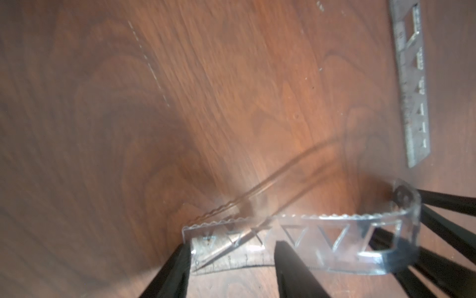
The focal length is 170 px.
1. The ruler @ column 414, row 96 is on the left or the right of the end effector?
Right.
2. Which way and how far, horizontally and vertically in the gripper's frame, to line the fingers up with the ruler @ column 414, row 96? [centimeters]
Right 15.0 centimeters, up 6.3 centimeters.
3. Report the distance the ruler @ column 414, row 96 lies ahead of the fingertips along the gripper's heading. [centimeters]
About 8.1 centimeters.
